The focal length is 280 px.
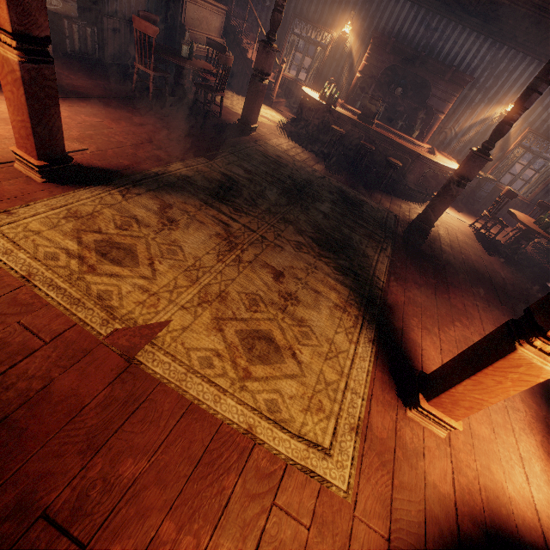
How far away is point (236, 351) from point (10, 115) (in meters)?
3.00

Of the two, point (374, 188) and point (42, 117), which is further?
point (374, 188)

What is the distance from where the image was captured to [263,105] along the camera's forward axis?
29.6ft

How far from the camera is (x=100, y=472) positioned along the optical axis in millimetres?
1440

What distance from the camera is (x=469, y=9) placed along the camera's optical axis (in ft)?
22.7

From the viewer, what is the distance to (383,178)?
690 centimetres

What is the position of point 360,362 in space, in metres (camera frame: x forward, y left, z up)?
(2.58, -0.80, -0.82)

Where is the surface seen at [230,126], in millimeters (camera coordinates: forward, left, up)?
(6281, 1011, 3386)

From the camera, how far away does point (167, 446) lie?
5.32ft

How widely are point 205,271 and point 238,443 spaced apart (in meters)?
1.52

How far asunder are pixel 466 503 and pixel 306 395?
1.37 meters

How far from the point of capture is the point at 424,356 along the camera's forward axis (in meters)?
3.00

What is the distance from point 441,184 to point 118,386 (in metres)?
8.86

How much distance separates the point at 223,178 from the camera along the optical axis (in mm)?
4230

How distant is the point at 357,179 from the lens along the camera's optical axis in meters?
6.90

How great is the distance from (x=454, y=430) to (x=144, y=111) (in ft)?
21.5

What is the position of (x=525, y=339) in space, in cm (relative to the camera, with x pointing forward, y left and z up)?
(175, -160, -41)

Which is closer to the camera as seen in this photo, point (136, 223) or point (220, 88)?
point (136, 223)

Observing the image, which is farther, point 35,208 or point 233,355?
point 35,208

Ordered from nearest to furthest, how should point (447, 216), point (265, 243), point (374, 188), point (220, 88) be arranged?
point (265, 243), point (220, 88), point (374, 188), point (447, 216)

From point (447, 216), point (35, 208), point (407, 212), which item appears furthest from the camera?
point (447, 216)

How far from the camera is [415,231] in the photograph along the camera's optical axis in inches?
224

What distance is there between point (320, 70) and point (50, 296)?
10638 millimetres
